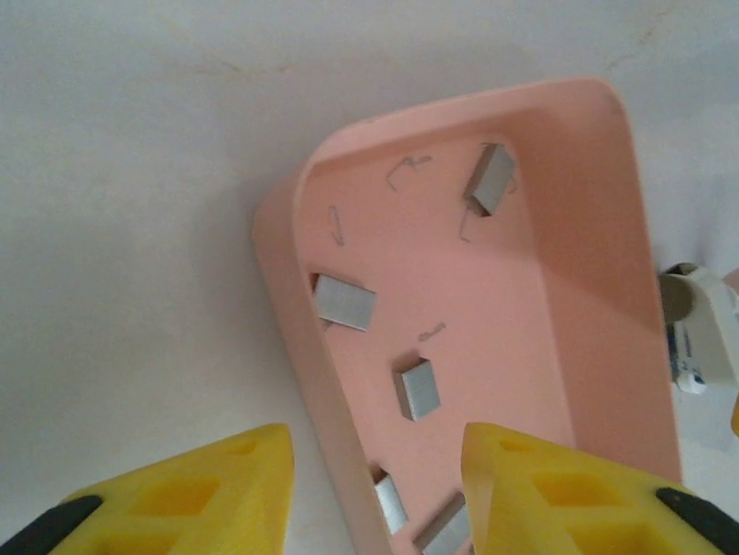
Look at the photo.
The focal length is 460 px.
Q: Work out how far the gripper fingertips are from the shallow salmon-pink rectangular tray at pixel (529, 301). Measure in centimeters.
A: 12 cm.
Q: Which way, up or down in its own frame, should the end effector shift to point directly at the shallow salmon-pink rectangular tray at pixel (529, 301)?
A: Down.
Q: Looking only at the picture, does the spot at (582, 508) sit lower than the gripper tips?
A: Yes.
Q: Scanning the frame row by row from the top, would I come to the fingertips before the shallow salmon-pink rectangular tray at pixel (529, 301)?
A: No.
